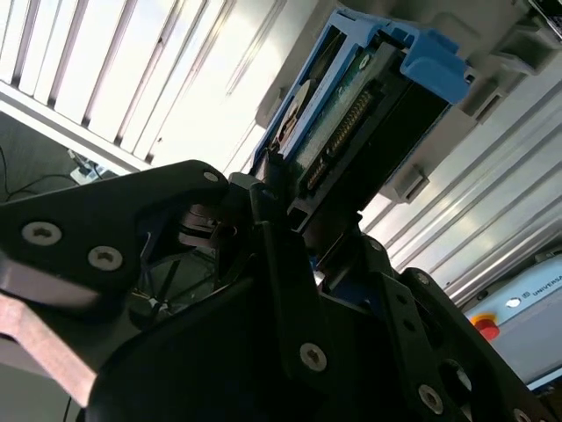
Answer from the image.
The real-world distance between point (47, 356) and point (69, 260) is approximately 1.8 cm.
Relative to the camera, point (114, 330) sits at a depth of 6.6 cm.
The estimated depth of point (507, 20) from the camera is 32.2 cm.
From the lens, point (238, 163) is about 41.9 cm away.
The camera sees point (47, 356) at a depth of 6.3 cm.
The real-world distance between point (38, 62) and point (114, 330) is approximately 41.7 cm.
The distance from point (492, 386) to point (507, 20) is 36.1 cm.
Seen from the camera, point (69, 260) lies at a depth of 6.4 cm.
